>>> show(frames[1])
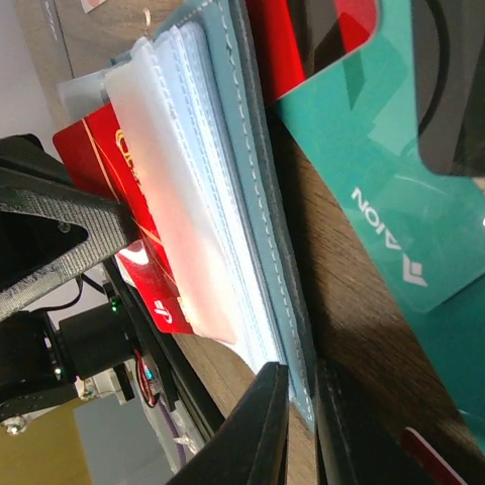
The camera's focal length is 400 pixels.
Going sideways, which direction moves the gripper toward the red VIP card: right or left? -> Left
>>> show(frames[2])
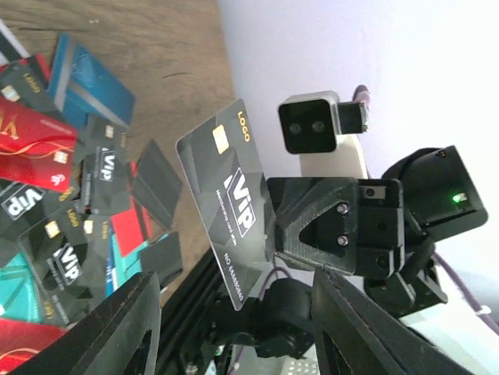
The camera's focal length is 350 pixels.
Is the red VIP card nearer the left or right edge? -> Left
